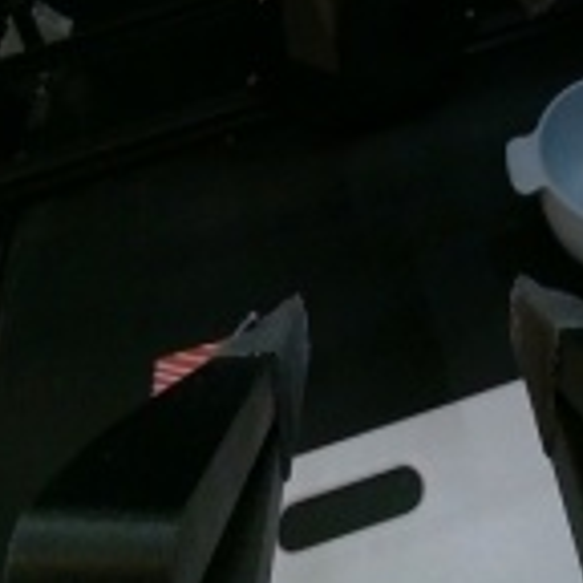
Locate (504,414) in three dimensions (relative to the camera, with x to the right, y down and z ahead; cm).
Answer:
(11.0, 4.8, 31.8)

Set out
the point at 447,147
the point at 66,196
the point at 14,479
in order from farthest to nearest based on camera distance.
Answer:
the point at 66,196, the point at 447,147, the point at 14,479

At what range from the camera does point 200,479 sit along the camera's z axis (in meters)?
0.085

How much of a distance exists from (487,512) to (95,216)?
32.0 centimetres

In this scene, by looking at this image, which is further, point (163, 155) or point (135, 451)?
point (163, 155)

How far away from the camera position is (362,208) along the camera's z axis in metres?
0.422

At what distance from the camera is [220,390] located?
0.346 feet

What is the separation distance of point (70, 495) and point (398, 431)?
0.860 ft

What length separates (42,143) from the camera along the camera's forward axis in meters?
0.540

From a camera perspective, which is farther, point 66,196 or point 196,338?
point 66,196

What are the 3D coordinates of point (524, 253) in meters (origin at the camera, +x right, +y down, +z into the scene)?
(0.141, -0.017, 0.371)

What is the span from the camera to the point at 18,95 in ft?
1.922

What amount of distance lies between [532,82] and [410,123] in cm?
9.6

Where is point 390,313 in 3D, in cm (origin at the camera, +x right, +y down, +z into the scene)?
(5.9, 1.0, 37.0)

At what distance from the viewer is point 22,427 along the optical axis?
1.282 ft

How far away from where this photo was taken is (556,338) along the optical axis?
0.378ft

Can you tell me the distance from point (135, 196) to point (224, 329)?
0.134m

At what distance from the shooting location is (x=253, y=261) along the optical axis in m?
0.418

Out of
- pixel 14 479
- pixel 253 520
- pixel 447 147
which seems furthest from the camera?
pixel 447 147

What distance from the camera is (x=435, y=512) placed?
30.2 centimetres

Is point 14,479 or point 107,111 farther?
point 107,111

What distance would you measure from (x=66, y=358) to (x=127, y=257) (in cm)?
6.6

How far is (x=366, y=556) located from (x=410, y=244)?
15.5 cm
